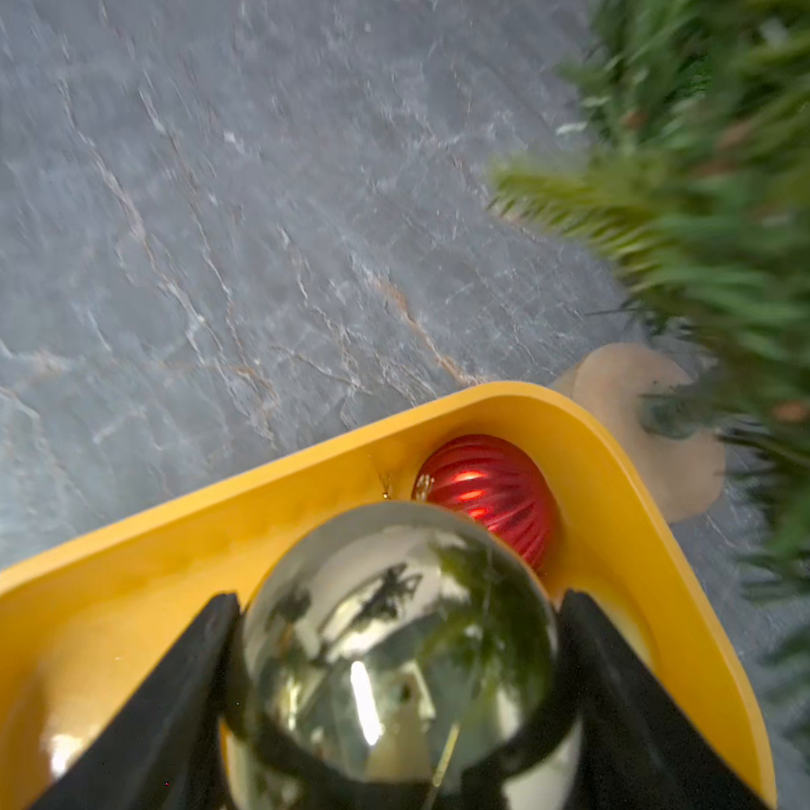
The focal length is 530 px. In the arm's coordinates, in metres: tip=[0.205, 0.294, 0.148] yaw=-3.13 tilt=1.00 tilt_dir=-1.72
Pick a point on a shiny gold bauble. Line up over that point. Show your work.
Shiny gold bauble: pixel (400, 653)
Going straight down, the gripper lands at: (395, 629)
Offset right in the image ≈ -0.007 m
Offset up in the image ≈ -0.004 m
Image right, in the arm's axes = (cos(yaw), sin(yaw)) = (cos(-3.13), sin(-3.13)) = (-1.000, -0.012)
Image up, in the arm's axes = (-sin(yaw), cos(yaw)) = (0.012, -1.000)
Move = offset right * image right + offset up * image up = -0.007 * (-1.000, -0.012) + (-0.004) * (0.012, -1.000) = (0.007, 0.004) m
New position = tip + move = (0.205, 0.294) + (0.007, 0.004) = (0.212, 0.298) m
Distance to move = sqrt(0.007^2 + 0.004^2) = 0.008 m
Already lined up (within 0.02 m)? 0.008 < 0.02, so yes
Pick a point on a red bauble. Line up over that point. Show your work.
Red bauble: pixel (490, 496)
Going straight down, the gripper lands at: (395, 629)
Offset right in the image ≈ 0.057 m
Offset up in the image ≈ 0.043 m
Image right, in the arm's axes = (cos(yaw), sin(yaw)) = (cos(-3.13), sin(-3.13)) = (-1.000, -0.012)
Image up, in the arm's axes = (-sin(yaw), cos(yaw)) = (0.012, -1.000)
Move = offset right * image right + offset up * image up = 0.057 * (-1.000, -0.012) + 0.043 * (0.012, -1.000) = (-0.056, -0.044) m
New position = tip + move = (0.205, 0.294) + (-0.056, -0.044) = (0.149, 0.250) m
Distance to move = sqrt((-0.056)^2 + (-0.044)^2) = 0.071 m
Already lined up (within 0.02 m)? 0.071 >= 0.02, so no
